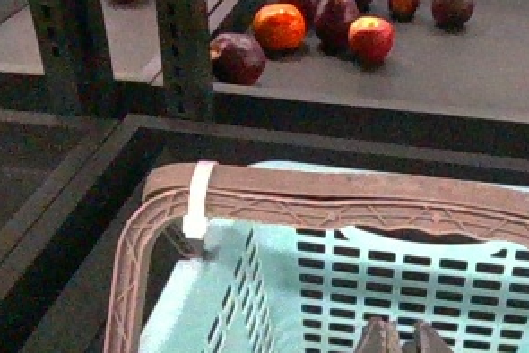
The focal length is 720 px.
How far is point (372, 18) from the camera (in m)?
1.162
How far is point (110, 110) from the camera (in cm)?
92.1
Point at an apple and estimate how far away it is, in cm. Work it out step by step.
Location: (372, 34)
Opposite edges: (371, 17), (371, 65)
Span in pixels = 65 - 17 = 48 px
Physical span ≈ 7.8 cm
Depth = focal length * physical span / span in pixels = 720 * 7.8 / 48 = 117.0 cm
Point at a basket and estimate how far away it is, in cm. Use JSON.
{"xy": [255, 321], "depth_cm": 53.2}
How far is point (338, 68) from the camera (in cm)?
115.7
